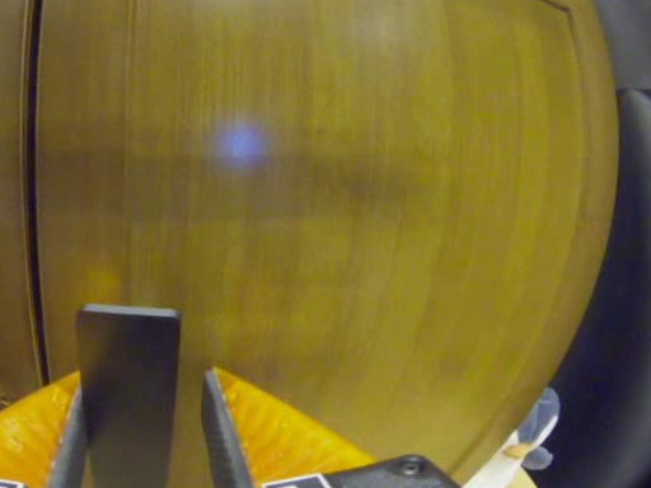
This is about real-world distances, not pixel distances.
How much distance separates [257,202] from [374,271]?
0.179 ft

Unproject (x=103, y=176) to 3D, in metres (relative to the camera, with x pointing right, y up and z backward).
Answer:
(-0.063, 0.023, -0.104)

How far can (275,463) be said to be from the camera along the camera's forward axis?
8.6cm

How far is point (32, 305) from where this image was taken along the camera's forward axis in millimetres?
108

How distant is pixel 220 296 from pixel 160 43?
97mm

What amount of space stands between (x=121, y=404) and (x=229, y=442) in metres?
0.045

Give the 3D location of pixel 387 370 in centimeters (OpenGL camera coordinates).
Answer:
(3.2, -6.2, -17.6)

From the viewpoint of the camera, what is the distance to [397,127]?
140mm

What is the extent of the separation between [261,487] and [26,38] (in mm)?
148

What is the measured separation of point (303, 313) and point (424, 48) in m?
0.119

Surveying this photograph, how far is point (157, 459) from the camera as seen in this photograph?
4.88 inches

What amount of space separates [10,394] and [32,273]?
64mm

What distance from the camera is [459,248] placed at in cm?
16.7

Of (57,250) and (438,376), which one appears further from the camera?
(438,376)

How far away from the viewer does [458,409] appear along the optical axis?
8.33 inches

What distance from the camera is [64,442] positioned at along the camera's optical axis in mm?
77

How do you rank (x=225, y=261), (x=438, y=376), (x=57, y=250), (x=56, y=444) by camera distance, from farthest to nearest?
(x=438, y=376)
(x=225, y=261)
(x=57, y=250)
(x=56, y=444)

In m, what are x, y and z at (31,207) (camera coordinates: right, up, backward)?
(-0.088, 0.012, -0.099)

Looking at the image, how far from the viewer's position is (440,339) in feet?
0.598

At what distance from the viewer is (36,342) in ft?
0.369

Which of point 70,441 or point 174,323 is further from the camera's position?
point 174,323

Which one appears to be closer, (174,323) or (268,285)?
(174,323)

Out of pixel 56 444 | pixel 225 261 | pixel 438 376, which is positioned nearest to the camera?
pixel 56 444
